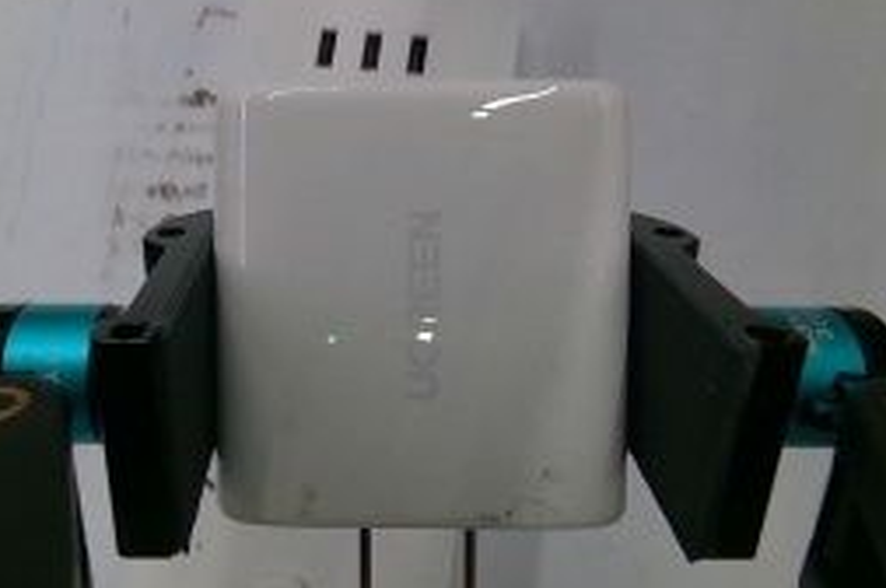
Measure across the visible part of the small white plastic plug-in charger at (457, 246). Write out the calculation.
Physical span ≈ 4.9 cm
Opposite edges: (218, 246), (628, 246)
Span in the image = 628 - 218 = 410 px
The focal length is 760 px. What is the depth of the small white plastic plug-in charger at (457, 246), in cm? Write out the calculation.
Distance from the camera = focal length * physical span / span in the image = 760 * 4.9 / 410 = 9.1 cm
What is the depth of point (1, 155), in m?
0.279
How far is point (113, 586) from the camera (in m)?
0.226
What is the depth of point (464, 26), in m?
0.229
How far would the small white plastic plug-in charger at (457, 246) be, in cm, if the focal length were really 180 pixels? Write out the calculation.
Distance from the camera = focal length * physical span / span in the image = 180 * 4.9 / 410 = 2.2 cm
